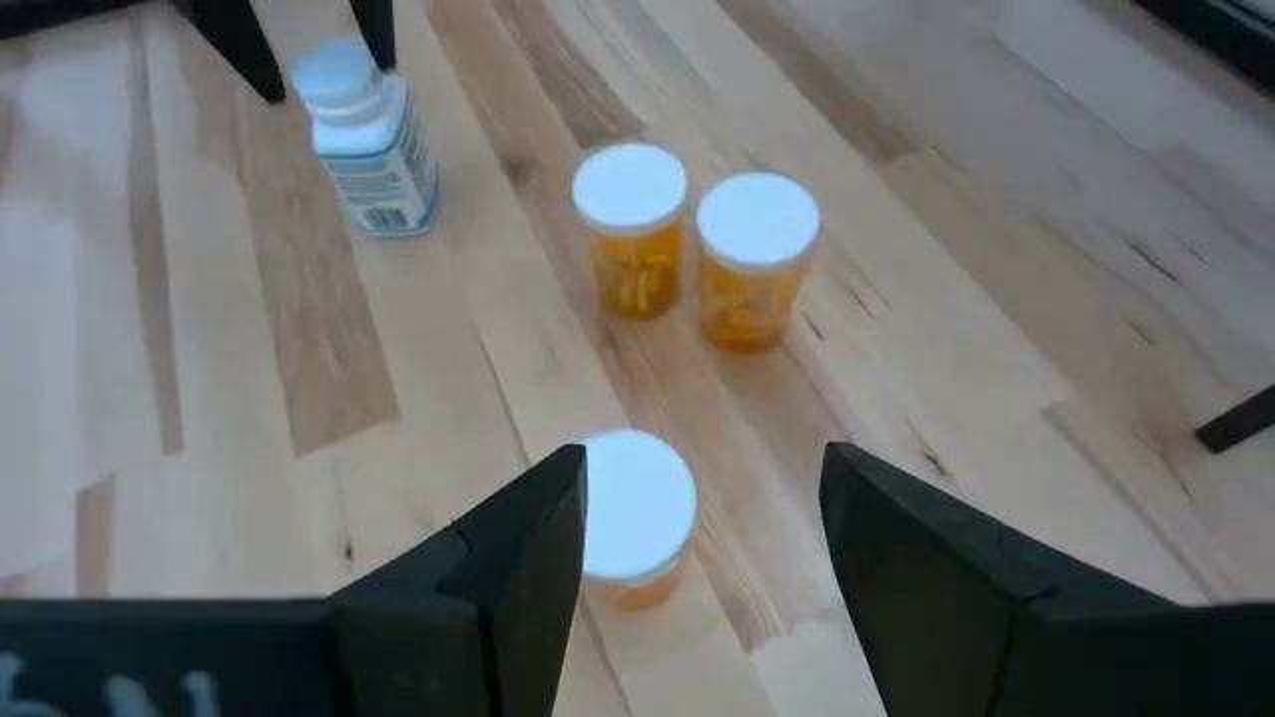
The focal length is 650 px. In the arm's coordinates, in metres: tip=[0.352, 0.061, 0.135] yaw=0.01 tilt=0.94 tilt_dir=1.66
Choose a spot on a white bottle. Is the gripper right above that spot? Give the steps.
White bottle: at (373, 152)
Going straight down, the gripper lands at: (720, 636)
Offset right in the image ≈ -0.141 m
Offset up in the image ≈ 0.190 m
Image right, in the arm's axes = (cos(yaw), sin(yaw)) = (cos(0.01), sin(0.01)) = (1.000, 0.010)
Image up, in the arm's axes = (-sin(yaw), cos(yaw)) = (-0.010, 1.000)
Move = offset right × image right + offset up × image up = -0.141 × (1.000, 0.010) + 0.190 × (-0.010, 1.000) = (-0.143, 0.189) m
Goal = tip + move = (0.352, 0.061) + (-0.143, 0.189) = (0.209, 0.250) m
Distance to move = √((-0.143)² + 0.189²) = 0.237 m
Lined up (within 0.02 m)? 0.237 ≥ 0.02, so no
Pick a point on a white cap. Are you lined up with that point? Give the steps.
White cap: at (760, 210)
Going straight down, the gripper lands at: (720, 636)
Offset right in the image ≈ 0.023 m
Offset up in the image ≈ 0.137 m
Image right, in the arm's axes = (cos(yaw), sin(yaw)) = (cos(0.01), sin(0.01)) = (1.000, 0.010)
Image up, in the arm's axes = (-sin(yaw), cos(yaw)) = (-0.010, 1.000)
Move = offset right × image right + offset up × image up = 0.023 × (1.000, 0.010) + 0.137 × (-0.010, 1.000) = (0.022, 0.137) m
Goal = tip + move = (0.352, 0.061) + (0.022, 0.137) = (0.374, 0.198) m
Distance to move = √(0.022² + 0.137²) = 0.139 m
Lined up (within 0.02 m)? 0.139 ≥ 0.02, so no
